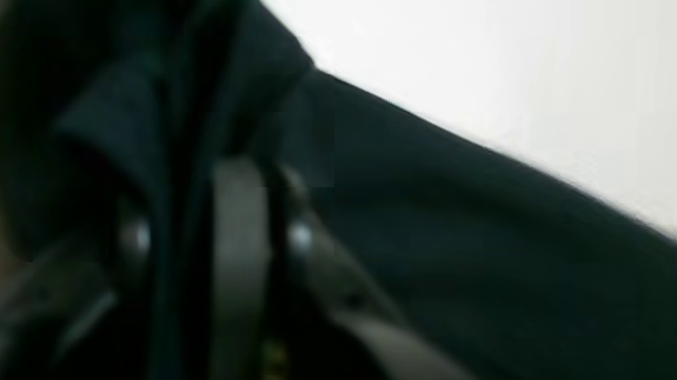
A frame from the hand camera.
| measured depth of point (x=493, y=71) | 31.1cm. |
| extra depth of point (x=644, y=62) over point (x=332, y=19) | 13.9cm. |
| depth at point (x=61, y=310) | 7.8cm. |
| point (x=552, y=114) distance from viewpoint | 33.5cm. |
